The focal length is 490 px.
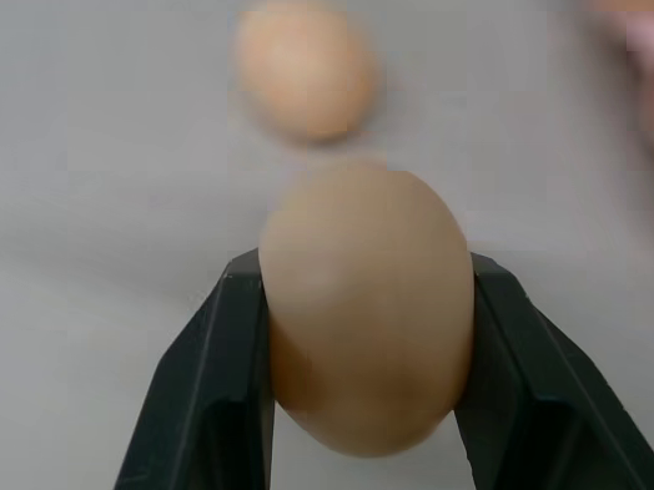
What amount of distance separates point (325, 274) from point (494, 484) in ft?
0.119

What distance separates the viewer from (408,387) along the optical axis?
71 mm

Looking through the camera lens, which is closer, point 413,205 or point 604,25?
point 413,205

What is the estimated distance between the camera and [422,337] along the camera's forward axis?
6.9cm

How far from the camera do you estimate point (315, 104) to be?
0.140m

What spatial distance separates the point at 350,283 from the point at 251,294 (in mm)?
15

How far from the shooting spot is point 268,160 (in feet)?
0.523

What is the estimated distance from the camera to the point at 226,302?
70mm

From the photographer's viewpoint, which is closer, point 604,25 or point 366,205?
point 366,205

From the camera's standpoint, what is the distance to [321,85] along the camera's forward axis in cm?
13.6

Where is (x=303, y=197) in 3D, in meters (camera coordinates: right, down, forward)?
(-0.003, -0.007, 0.074)

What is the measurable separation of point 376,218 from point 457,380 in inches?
1.07

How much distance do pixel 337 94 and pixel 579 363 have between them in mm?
96

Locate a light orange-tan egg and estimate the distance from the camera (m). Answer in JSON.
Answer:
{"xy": [366, 307], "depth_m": 0.067}

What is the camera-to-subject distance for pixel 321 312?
6.8cm

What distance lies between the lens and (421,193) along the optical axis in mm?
74

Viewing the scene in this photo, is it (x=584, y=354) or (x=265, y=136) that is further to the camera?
(x=265, y=136)

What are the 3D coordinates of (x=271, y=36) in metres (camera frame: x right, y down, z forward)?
(-0.016, -0.059, 0.138)
